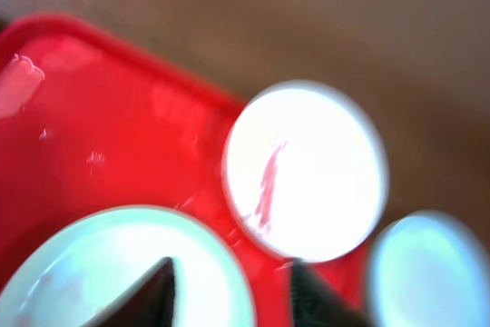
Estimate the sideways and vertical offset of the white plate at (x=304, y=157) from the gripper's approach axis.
Right: 78 millimeters; down: 60 millimeters.
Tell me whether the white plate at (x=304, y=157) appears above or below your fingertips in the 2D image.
Above.
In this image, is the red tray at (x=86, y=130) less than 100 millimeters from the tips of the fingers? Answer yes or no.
No.
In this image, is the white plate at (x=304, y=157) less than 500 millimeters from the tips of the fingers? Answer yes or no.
Yes.
